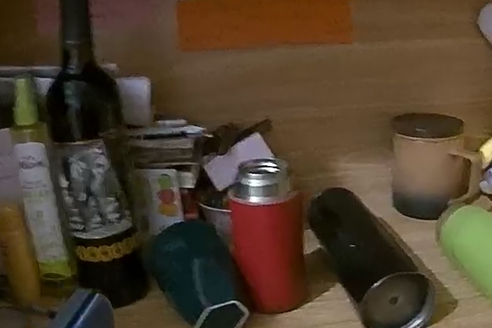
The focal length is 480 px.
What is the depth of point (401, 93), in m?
0.612
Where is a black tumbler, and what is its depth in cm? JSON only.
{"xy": [394, 298], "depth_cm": 36.1}
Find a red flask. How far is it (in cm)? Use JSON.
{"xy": [264, 203], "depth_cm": 37.1}
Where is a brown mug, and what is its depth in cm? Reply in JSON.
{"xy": [433, 171], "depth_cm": 54.7}
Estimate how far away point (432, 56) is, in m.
0.606
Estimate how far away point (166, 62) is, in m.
0.544
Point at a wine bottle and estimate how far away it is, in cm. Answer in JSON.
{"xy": [81, 104], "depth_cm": 35.9}
